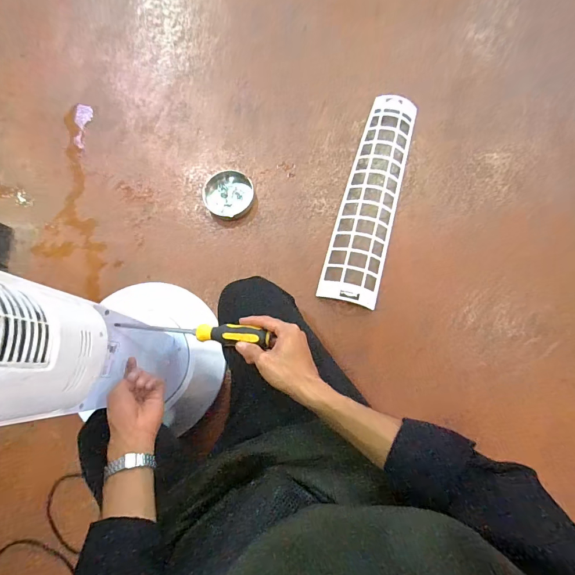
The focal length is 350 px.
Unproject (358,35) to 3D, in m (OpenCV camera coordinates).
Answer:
(0.192, -0.679, 0.936)

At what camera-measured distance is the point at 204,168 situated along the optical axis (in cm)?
87.4

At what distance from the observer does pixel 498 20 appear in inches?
36.14

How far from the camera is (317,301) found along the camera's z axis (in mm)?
786

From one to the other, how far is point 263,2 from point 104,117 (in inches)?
21.98

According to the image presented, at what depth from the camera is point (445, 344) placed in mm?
760

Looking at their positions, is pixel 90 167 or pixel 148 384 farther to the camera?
pixel 90 167

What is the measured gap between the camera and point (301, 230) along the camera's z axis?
815mm

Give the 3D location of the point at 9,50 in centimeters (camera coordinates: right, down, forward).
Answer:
(-75.4, -64.4, 94.1)

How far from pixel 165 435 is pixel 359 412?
43.1 cm

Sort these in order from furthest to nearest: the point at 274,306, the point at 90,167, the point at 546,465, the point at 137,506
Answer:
the point at 90,167 > the point at 546,465 > the point at 274,306 > the point at 137,506

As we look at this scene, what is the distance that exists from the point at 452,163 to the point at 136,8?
3.151 ft

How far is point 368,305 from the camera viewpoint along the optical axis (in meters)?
0.77

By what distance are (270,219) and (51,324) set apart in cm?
54.4

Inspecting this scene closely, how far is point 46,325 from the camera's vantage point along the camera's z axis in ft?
1.20

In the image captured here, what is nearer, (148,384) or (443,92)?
(148,384)

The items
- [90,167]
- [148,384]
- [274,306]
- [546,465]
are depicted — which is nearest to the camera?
[148,384]

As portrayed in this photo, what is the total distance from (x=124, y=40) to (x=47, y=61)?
21.0 centimetres

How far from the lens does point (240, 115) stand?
0.91 metres

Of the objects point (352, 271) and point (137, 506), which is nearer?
point (137, 506)

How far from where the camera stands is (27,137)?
898mm

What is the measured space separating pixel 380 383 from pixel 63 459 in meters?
0.73

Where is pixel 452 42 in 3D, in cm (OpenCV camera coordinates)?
(44.0, -65.4, 92.6)
